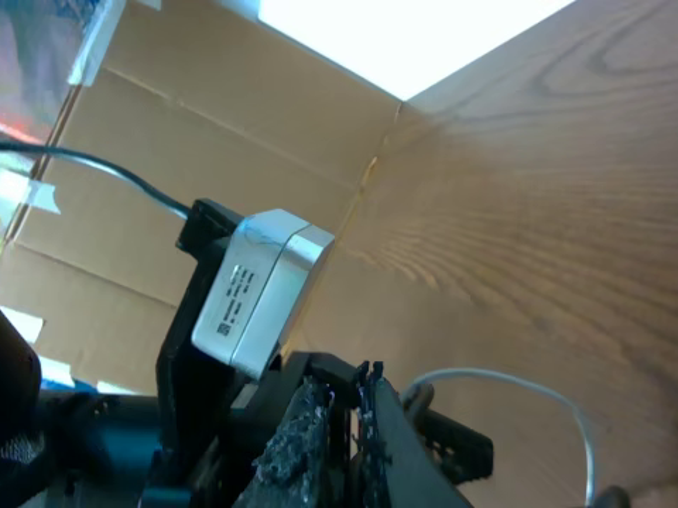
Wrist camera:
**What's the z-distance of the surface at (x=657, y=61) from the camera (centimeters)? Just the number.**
34.5

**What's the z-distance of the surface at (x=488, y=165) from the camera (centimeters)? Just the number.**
52.0

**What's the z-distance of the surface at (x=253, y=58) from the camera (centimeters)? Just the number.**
90.8

